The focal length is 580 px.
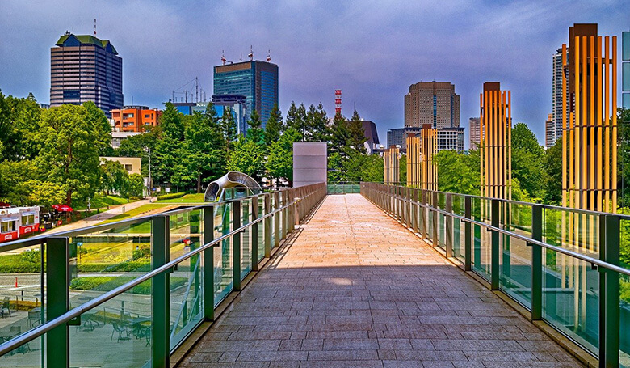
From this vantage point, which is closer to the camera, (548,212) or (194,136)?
(548,212)

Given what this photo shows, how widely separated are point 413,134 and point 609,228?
36.9 metres

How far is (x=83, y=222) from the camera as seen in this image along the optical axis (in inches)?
2564

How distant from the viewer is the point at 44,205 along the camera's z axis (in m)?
51.6

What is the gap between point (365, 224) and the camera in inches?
658

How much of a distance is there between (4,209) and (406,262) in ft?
142

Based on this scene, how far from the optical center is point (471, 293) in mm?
6367

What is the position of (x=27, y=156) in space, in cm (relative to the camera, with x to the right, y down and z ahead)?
(-2821, -269, 5647)

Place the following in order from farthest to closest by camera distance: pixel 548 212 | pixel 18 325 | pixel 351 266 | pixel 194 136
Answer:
pixel 194 136
pixel 351 266
pixel 548 212
pixel 18 325

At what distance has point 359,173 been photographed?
73.2 meters

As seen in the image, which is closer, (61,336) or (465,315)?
(61,336)

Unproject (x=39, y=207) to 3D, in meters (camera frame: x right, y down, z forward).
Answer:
(-23.79, 2.02, 49.72)

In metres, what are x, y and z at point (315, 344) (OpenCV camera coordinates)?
(0.00, 1.24, 4.43)

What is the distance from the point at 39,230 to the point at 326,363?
5564cm

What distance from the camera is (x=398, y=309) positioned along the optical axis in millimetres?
5617

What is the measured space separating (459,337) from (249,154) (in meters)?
72.6

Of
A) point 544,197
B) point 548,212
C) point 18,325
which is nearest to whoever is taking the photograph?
point 18,325

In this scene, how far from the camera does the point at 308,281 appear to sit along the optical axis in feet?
23.7

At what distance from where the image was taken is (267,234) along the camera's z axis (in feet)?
30.2

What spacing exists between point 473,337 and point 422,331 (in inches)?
16.6

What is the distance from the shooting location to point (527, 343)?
14.5 ft

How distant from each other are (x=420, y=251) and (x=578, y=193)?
7845 millimetres

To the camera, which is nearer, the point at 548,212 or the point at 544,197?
the point at 548,212
